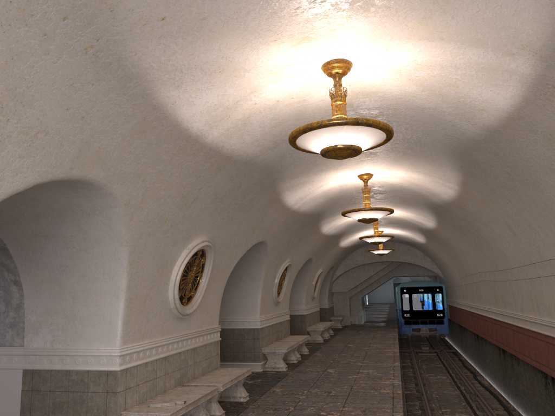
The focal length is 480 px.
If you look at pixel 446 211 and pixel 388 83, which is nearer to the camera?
pixel 388 83

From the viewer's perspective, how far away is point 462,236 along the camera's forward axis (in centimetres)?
1213

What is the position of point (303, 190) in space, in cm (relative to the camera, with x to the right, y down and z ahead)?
(50, -34, 925)

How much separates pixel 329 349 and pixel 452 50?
12072 mm

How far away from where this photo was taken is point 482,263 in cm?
1217

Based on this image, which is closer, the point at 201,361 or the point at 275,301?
the point at 201,361

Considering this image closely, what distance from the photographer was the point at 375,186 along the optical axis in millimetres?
10417

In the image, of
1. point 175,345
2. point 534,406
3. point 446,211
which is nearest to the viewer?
point 175,345

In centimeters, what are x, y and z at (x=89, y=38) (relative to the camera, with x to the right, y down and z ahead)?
(-127, -115, 325)

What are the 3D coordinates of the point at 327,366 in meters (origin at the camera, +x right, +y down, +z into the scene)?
(1.21, 3.81, 11.56)

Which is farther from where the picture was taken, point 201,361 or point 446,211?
point 446,211

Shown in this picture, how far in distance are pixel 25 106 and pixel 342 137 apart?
2.55 m

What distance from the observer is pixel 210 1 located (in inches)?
136

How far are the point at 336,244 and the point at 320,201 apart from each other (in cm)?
747

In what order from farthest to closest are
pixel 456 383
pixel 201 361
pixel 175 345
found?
pixel 456 383, pixel 201 361, pixel 175 345

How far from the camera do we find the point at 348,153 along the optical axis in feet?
14.8

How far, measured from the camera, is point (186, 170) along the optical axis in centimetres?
561

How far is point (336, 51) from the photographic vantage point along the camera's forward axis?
4.48 metres

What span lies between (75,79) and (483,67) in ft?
11.1

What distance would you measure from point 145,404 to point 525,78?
5388 millimetres

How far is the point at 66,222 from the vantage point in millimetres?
5265

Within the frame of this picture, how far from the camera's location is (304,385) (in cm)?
928

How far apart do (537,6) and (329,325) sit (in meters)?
16.3
